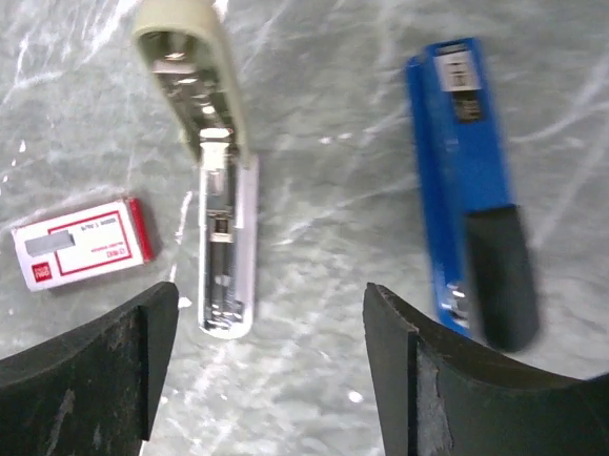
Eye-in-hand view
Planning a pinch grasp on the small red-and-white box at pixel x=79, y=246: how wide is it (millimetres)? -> 36
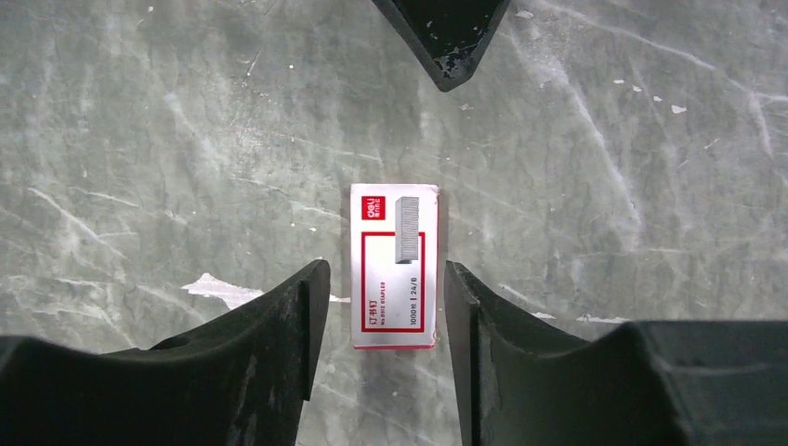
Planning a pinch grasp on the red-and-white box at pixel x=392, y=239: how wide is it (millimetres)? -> 36
